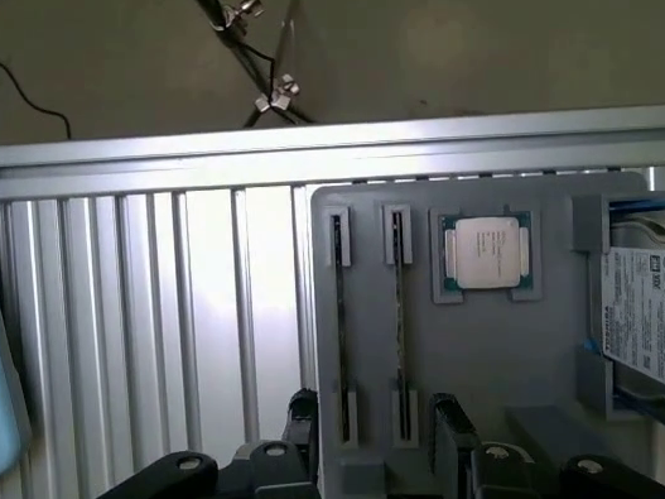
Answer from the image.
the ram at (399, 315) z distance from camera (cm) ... 30
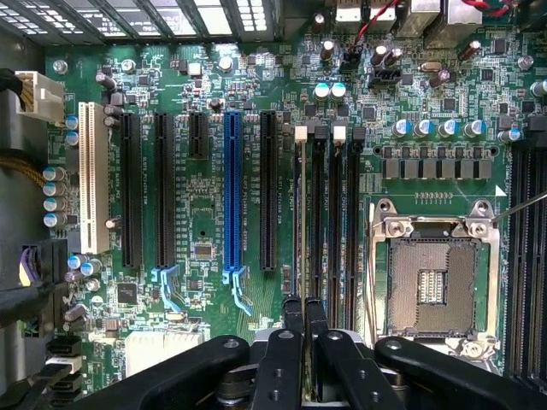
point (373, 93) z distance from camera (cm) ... 19
